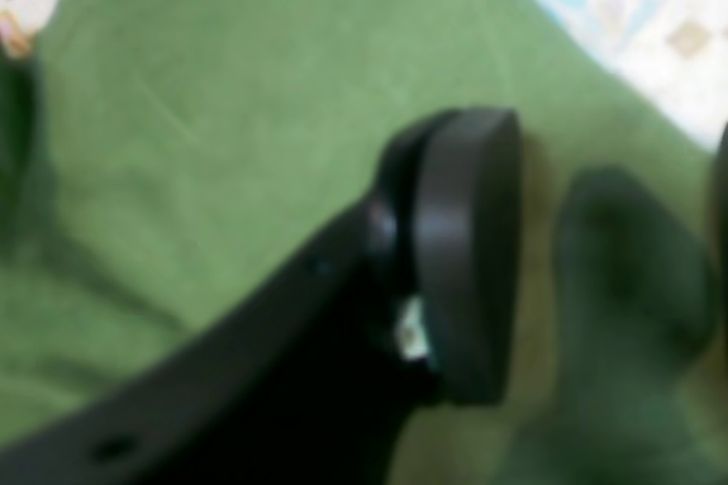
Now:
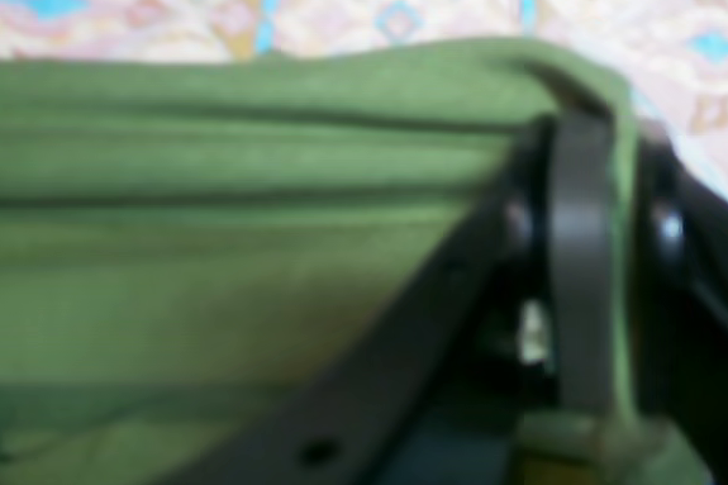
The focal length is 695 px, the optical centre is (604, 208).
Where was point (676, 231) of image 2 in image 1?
on the gripper
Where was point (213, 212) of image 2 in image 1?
out of view
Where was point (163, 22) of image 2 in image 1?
hidden
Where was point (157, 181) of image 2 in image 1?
out of view
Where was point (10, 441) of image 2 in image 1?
out of view
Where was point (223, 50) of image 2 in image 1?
hidden
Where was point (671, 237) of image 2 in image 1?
on the gripper
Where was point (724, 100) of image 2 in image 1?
out of view
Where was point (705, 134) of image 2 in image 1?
out of view
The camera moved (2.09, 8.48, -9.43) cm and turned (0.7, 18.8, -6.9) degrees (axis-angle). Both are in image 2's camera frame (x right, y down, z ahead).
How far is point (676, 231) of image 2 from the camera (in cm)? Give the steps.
Match in image 1: it moves with the camera, so can't triangulate
Estimated depth ≈ 9.5 cm
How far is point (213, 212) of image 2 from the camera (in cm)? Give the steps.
Match in image 1: out of view, so can't triangulate
Estimated depth ≈ 17.2 cm
